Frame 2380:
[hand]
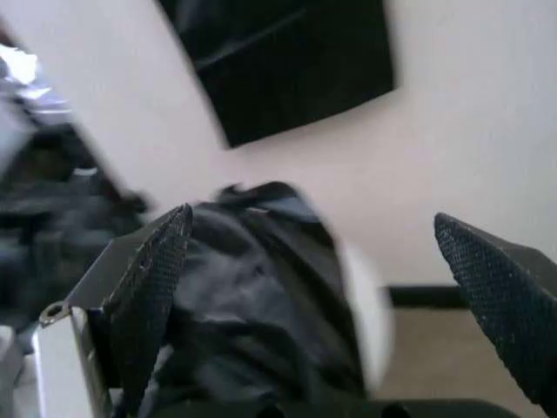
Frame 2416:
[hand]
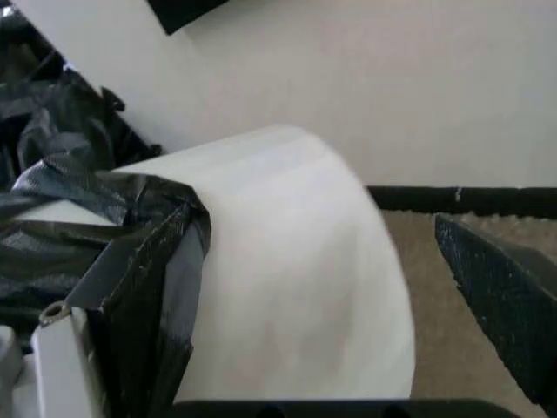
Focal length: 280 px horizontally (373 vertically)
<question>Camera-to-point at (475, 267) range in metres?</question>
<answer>The depth is 0.097 meters.</answer>
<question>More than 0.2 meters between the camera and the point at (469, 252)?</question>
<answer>no</answer>
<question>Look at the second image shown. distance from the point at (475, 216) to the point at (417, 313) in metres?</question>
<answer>Around 0.159 meters, point to point.</answer>
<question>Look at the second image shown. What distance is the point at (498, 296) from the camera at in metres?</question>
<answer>Looks like 0.087 meters.</answer>
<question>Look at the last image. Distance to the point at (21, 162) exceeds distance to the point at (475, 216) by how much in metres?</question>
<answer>About 0.162 meters.</answer>
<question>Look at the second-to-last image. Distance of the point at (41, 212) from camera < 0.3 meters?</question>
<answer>no</answer>
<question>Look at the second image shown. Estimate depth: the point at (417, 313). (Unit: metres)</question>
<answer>The camera is 0.468 meters from the point at (417, 313).</answer>
